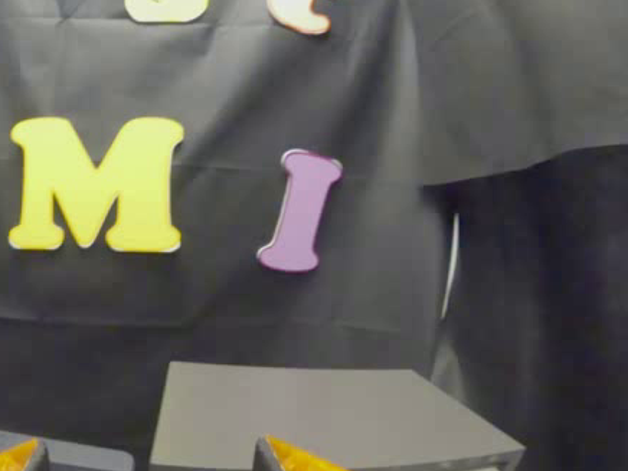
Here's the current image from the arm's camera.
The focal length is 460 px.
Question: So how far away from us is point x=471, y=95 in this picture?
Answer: approx. 88.8 cm

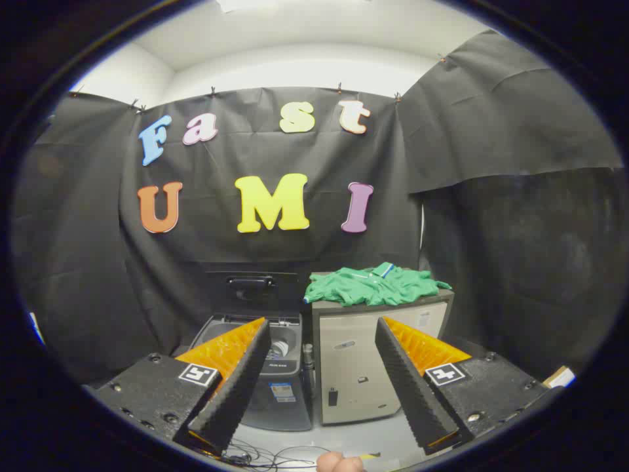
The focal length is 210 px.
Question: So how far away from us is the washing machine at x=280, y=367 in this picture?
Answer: approx. 50.1 cm

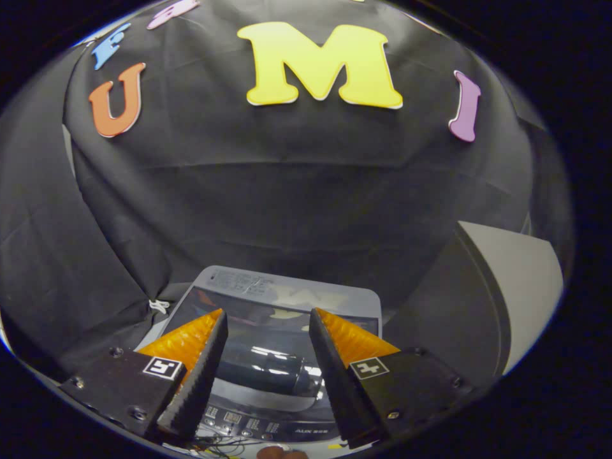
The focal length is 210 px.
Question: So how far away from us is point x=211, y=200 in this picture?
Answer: approx. 41.9 cm

